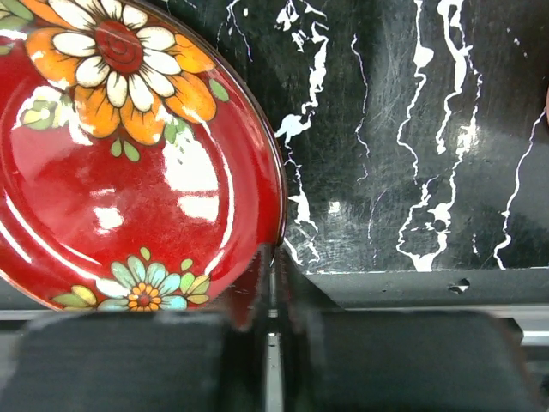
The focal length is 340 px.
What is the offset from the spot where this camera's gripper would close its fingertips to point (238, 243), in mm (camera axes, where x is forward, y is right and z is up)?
(12, -17, 3)

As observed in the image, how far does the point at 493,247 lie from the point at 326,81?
0.373 feet

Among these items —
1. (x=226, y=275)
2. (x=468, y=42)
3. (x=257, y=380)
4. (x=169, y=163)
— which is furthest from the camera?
(x=226, y=275)

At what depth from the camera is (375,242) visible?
0.166 meters

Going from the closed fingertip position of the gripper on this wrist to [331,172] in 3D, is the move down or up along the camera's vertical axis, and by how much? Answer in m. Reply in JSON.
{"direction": "up", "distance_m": 0.036}

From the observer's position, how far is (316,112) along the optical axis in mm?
140

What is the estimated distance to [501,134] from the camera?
5.42 inches

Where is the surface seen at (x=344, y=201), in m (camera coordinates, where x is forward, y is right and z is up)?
(0.157, 0.031, 0.004)

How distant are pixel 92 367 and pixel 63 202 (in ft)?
0.521

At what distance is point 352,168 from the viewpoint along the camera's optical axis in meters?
0.150

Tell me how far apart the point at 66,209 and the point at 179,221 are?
57 millimetres

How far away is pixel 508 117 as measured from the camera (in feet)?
0.440

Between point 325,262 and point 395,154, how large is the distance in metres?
0.064

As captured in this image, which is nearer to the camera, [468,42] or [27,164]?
[468,42]

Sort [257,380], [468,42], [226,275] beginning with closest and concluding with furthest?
[257,380]
[468,42]
[226,275]

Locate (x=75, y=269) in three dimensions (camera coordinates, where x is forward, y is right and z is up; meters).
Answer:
(0.176, -0.107, -0.032)

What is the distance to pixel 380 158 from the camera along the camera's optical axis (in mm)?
146

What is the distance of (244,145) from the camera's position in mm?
138

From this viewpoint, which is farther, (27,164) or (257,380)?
(27,164)

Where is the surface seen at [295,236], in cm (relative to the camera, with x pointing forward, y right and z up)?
(16.8, 0.9, -1.3)

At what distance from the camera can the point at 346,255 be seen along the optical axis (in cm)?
17.1

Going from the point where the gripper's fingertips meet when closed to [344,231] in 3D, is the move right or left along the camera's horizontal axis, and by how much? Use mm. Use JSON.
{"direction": "right", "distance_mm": 34}

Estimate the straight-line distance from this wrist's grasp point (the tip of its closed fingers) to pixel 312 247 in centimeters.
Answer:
2.9

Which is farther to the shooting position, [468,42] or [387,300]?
[387,300]

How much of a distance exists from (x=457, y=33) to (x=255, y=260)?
11.2 centimetres

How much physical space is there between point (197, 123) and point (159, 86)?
0.066 feet

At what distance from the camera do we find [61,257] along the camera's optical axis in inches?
6.83
